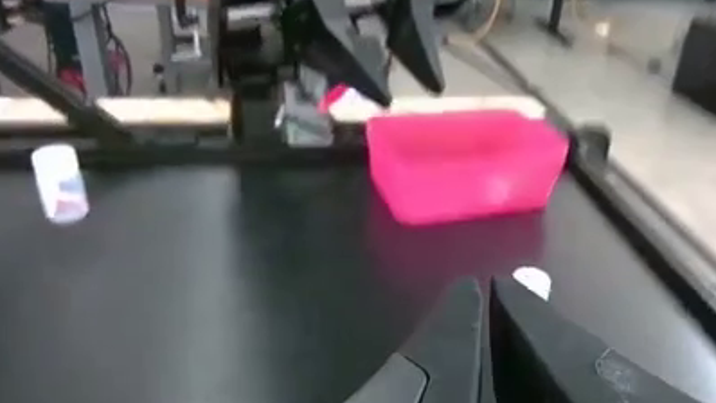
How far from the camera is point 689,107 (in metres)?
3.190

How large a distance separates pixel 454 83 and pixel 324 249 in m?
2.861

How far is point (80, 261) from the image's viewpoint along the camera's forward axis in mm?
507

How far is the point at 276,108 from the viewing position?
658 mm

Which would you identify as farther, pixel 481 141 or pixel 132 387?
pixel 481 141

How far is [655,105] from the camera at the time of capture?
3.196 metres

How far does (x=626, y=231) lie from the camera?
21.88 inches

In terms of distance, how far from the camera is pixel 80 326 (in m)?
0.442

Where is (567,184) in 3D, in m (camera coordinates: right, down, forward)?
(0.240, -0.020, 0.649)

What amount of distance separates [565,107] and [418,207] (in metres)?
2.831

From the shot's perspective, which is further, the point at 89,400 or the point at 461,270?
the point at 461,270

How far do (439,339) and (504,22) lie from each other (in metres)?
4.833

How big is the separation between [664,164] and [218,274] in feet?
8.430

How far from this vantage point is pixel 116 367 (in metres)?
0.407

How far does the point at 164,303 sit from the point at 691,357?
399 millimetres

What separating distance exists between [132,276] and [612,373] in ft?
1.556

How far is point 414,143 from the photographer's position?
638 mm

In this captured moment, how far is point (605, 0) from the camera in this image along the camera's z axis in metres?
4.658

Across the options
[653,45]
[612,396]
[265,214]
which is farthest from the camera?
[653,45]

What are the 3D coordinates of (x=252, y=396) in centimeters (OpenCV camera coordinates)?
(-6.6, 12.4, 38.6)

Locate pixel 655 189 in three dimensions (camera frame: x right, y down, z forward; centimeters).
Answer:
(125.4, -5.0, 233.8)

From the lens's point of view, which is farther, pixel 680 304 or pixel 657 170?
pixel 657 170

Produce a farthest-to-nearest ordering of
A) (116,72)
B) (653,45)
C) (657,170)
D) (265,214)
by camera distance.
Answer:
(653,45), (657,170), (116,72), (265,214)
